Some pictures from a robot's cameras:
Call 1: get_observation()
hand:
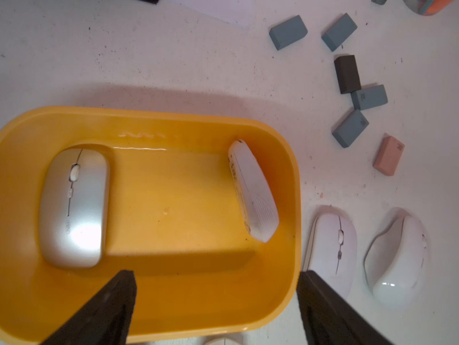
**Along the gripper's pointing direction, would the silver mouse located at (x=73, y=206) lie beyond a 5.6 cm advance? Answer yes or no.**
Yes.

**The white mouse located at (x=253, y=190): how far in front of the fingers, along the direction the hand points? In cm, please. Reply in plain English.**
Something like 8.7 cm.

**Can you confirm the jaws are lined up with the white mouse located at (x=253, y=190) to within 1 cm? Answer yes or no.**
No.

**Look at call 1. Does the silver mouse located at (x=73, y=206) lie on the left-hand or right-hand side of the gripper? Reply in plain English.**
Left for the silver mouse located at (x=73, y=206).

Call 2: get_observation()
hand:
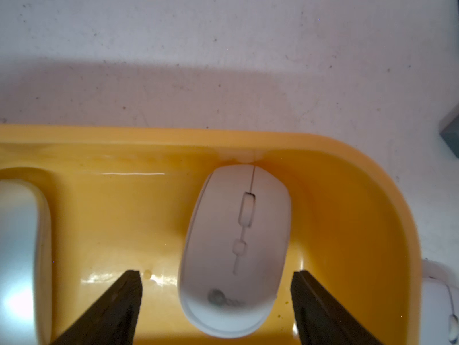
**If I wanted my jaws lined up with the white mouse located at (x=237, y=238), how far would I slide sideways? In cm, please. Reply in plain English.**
From here, 0.6 cm to the right.

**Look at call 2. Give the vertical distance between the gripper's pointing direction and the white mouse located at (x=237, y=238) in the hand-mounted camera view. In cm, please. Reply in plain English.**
Go 2.3 cm up.

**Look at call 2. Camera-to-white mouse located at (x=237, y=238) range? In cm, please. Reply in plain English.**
Depth: 8.9 cm.

